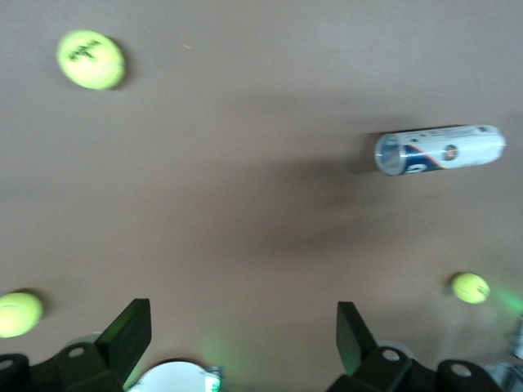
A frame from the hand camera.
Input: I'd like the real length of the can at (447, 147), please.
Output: 0.222 metres
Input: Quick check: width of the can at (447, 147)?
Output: 0.070 metres
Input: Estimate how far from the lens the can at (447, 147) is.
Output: 0.528 metres
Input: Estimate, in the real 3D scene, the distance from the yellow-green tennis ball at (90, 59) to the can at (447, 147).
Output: 0.543 metres
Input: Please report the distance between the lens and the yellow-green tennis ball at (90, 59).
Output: 0.373 metres
